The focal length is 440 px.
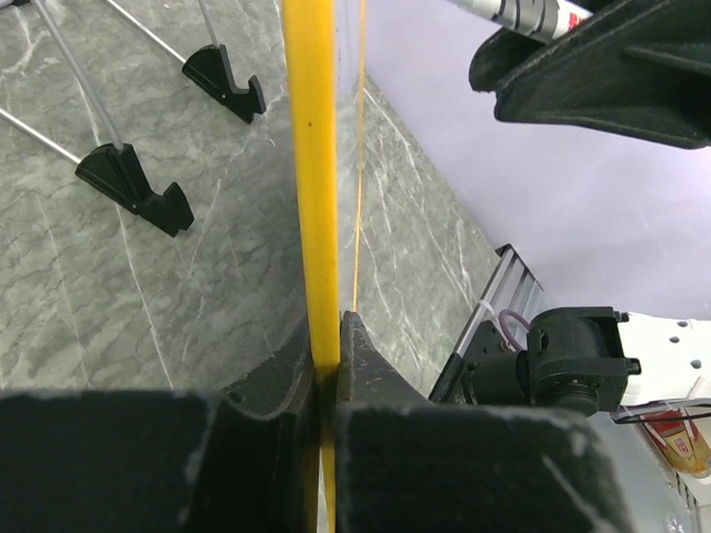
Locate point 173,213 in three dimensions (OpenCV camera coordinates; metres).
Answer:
(-0.119, -0.037, 0.287)

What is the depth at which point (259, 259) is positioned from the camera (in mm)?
342

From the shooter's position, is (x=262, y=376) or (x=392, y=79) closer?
(x=262, y=376)

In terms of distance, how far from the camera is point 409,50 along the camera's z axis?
1.958 ft

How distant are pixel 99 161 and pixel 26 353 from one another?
0.118 metres

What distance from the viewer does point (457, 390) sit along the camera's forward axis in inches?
16.70

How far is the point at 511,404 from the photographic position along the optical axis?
39.7 cm

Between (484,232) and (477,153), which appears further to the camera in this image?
(484,232)

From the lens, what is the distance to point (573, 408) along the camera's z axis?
1.125ft

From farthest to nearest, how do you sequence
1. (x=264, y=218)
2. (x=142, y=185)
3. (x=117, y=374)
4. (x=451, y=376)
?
(x=451, y=376), (x=264, y=218), (x=142, y=185), (x=117, y=374)

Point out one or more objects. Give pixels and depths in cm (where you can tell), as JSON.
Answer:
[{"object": "grey marbled table", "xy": [111, 311], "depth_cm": 25.5}, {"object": "marker", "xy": [522, 13]}, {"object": "whiteboard", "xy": [313, 167], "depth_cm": 6.5}]

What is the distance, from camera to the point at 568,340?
354 millimetres

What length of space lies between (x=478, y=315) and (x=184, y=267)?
0.350 metres

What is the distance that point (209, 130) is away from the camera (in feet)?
1.194

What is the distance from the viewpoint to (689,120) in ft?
0.451

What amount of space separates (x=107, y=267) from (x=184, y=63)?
7.88 inches

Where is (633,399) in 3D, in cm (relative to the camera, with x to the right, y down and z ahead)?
(22.0, 10.2, 33.9)

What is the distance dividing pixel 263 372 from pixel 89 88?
296 millimetres
